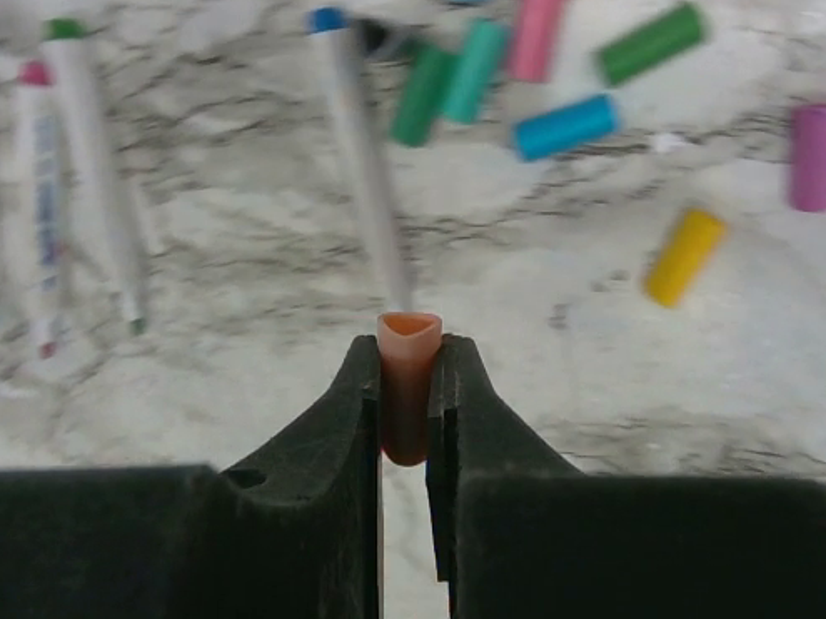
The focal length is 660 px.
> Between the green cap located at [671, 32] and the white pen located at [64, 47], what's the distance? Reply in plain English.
A string stretched from the green cap located at [671, 32] to the white pen located at [64, 47] would measure 19.0 cm.
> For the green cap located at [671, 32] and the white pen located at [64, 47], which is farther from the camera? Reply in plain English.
Between the green cap located at [671, 32] and the white pen located at [64, 47], the object deeper in the scene is the white pen.
